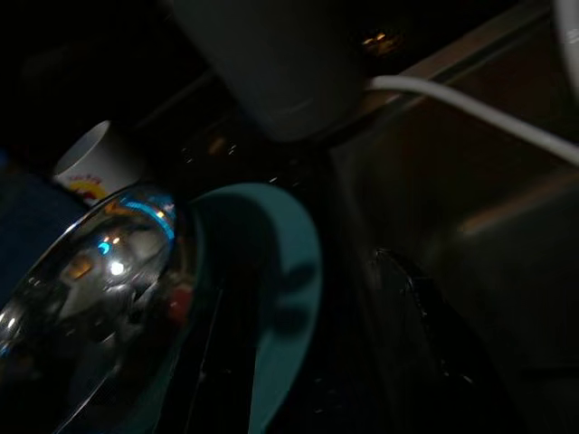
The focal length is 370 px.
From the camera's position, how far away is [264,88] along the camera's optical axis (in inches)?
12.02

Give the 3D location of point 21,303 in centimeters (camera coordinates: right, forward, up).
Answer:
(-19.1, 26.0, -6.7)

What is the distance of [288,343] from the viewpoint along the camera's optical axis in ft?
0.590

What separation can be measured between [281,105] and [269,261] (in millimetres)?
153

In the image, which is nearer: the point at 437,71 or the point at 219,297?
the point at 219,297

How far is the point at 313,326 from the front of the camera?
0.182m

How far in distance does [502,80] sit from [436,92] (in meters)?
0.052

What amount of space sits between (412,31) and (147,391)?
1.169 ft

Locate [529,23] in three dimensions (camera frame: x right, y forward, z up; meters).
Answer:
(0.196, 0.298, 0.151)

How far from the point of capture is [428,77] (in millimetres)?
326

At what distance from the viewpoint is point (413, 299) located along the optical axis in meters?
0.084

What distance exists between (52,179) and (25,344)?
0.766ft

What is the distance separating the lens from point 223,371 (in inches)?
2.76

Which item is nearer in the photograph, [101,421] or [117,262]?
[101,421]

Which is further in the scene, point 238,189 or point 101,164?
point 101,164

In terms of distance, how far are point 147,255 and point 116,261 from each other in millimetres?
31

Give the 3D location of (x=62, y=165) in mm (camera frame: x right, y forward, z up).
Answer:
(-256, 413, 50)

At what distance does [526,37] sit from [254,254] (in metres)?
0.279

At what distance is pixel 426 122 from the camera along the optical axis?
32.0cm

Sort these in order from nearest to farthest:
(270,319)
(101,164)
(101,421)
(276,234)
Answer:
1. (101,421)
2. (270,319)
3. (276,234)
4. (101,164)

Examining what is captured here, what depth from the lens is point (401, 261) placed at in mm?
98

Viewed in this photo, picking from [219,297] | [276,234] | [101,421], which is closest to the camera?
[219,297]

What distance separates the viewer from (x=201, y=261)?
195 millimetres
